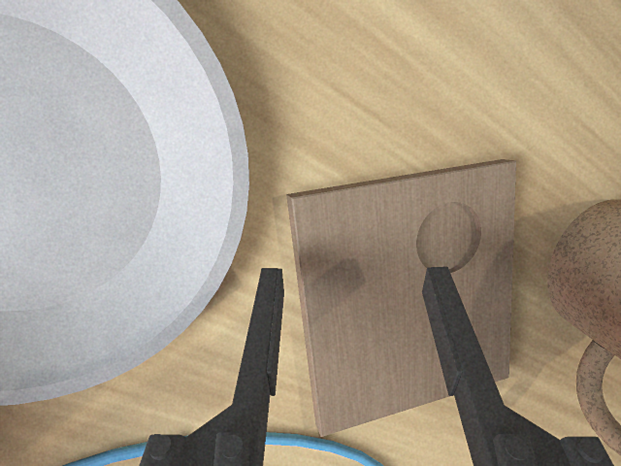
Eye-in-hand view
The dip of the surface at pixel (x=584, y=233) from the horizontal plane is 81 deg.
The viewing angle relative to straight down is 22 deg.
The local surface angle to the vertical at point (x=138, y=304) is 67 deg.
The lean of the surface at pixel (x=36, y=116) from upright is 90 deg.
